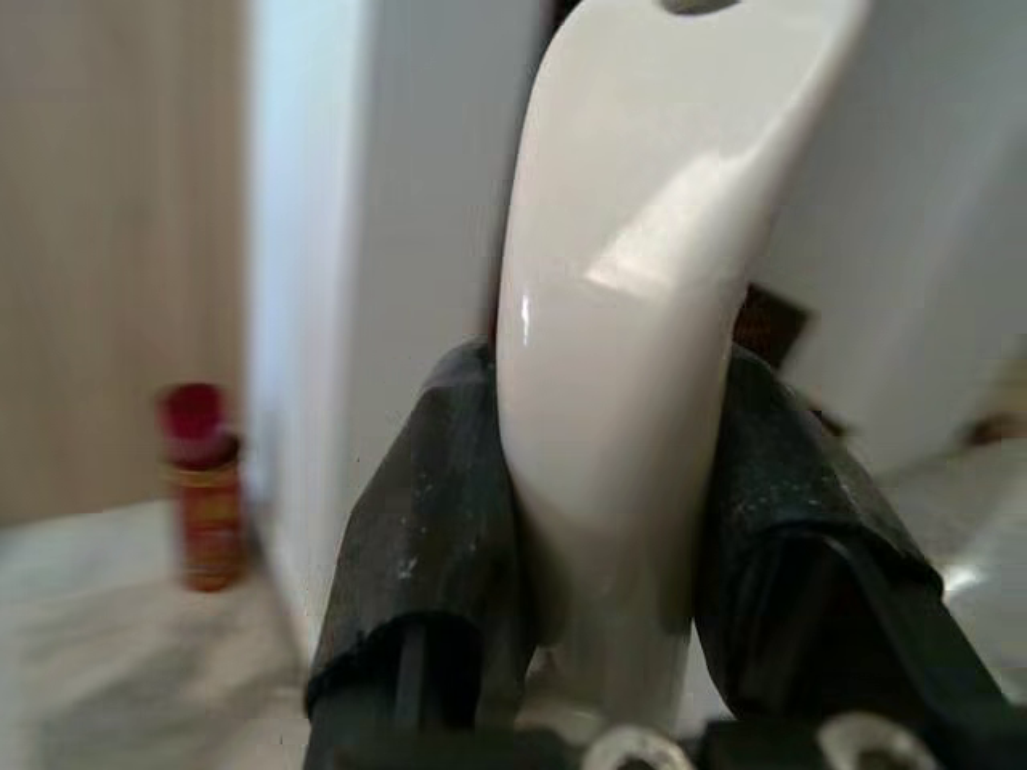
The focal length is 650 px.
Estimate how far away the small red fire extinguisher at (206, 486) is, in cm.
82.5
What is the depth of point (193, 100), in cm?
81.6
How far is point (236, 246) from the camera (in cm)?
91.7
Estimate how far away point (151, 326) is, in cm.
92.6
